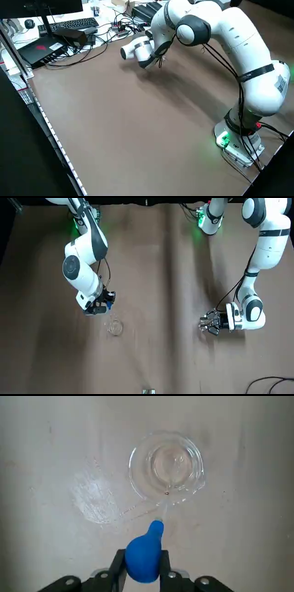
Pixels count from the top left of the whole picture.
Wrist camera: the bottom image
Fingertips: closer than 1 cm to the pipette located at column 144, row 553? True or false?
false
